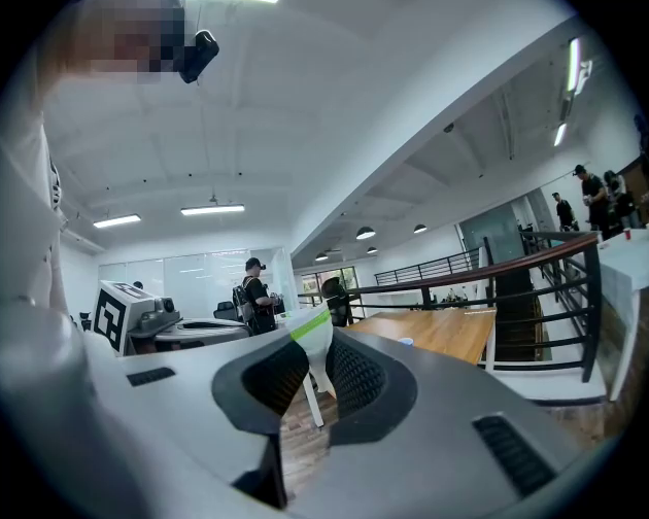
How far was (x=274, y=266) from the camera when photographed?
4513mm

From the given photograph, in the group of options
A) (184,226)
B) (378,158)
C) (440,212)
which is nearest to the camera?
(378,158)

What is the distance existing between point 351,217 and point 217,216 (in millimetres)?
4769

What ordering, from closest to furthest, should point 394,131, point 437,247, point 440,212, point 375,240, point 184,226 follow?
1. point 394,131
2. point 184,226
3. point 440,212
4. point 437,247
5. point 375,240

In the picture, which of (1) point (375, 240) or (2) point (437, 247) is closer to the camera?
(2) point (437, 247)

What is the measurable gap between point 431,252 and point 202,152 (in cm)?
853.4

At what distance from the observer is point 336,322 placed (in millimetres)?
1512

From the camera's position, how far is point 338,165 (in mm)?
2032

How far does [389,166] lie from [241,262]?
387.0 centimetres

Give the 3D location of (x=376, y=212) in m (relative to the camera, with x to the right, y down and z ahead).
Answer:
(2.199, -1.972, 6.216)

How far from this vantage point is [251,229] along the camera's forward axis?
4.03 meters

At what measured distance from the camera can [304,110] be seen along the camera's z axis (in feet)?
6.39

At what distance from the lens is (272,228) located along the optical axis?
429.3cm

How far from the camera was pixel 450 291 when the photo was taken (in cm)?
606.3

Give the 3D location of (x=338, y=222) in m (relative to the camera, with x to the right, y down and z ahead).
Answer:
(0.584, -1.532, 6.376)

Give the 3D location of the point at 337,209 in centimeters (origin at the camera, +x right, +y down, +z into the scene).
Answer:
(19.5, -75.3, 226.9)

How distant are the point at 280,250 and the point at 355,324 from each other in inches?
142.57

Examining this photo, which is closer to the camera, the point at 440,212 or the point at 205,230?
the point at 205,230

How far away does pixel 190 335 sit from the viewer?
0.12 meters

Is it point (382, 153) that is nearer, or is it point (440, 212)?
point (382, 153)

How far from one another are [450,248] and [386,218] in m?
3.15

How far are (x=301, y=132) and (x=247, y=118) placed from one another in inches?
38.66

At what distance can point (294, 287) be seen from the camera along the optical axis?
14.241ft
